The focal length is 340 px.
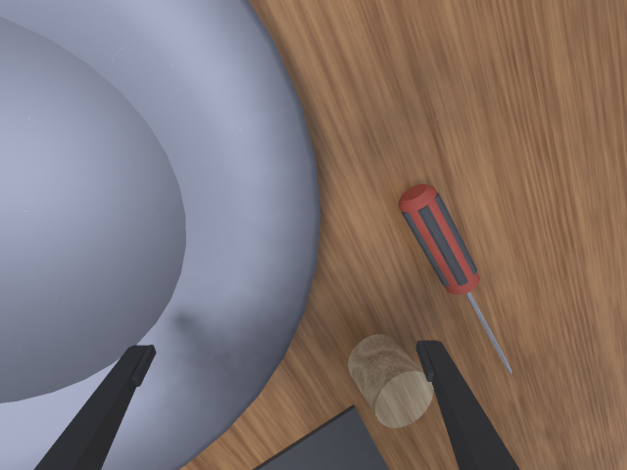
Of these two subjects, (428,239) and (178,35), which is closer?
(178,35)

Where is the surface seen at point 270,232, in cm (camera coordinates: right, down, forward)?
(-1.9, -0.1, 15.0)

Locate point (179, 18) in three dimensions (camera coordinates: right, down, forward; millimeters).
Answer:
(-47, -77, 121)

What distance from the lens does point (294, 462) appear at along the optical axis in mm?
204

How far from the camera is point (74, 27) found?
11.9cm

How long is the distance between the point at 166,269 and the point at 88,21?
9.7 centimetres

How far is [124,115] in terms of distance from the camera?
0.435 feet

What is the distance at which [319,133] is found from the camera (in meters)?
0.16

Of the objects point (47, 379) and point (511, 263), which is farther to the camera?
point (511, 263)

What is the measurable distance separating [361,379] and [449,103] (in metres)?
0.15

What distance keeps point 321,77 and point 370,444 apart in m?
0.22

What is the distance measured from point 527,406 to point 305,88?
0.28m

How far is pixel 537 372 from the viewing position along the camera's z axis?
0.835ft

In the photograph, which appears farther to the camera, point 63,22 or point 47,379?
point 47,379

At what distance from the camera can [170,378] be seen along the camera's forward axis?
15.9 centimetres

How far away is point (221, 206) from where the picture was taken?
14.7 centimetres

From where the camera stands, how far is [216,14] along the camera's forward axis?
12.0cm
